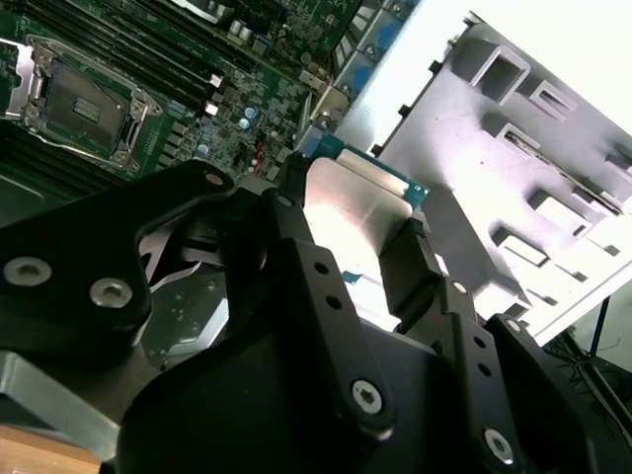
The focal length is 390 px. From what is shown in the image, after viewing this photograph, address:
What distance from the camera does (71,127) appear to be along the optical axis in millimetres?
308

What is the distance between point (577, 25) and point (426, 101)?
11.5 cm

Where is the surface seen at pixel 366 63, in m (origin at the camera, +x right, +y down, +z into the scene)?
(0.024, -0.079, 0.180)

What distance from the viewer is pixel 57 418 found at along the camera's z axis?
0.206 ft

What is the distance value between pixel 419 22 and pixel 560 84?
22.7cm

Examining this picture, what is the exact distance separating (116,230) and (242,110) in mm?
242

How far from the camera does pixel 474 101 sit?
308 millimetres

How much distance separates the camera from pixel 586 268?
40.1cm

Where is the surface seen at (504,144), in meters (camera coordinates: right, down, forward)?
(0.147, -0.071, 0.303)

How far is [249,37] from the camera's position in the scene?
219 millimetres

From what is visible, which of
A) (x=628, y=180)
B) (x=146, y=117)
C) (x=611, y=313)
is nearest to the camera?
(x=146, y=117)

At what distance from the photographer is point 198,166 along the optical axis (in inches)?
4.36

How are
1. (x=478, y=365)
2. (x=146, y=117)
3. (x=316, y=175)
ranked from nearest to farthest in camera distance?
1. (x=478, y=365)
2. (x=316, y=175)
3. (x=146, y=117)

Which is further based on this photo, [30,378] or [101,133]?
[101,133]

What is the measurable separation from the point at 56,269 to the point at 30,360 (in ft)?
0.048

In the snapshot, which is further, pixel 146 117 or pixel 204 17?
pixel 146 117

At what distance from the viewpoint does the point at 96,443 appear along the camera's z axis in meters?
0.061

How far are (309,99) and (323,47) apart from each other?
51 mm

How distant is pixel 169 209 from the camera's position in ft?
0.297

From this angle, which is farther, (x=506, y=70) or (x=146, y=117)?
(x=146, y=117)

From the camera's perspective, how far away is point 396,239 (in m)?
0.151

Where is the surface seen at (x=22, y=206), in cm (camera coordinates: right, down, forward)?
(-23.9, -2.3, 31.5)

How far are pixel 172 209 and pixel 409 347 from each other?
0.206 feet
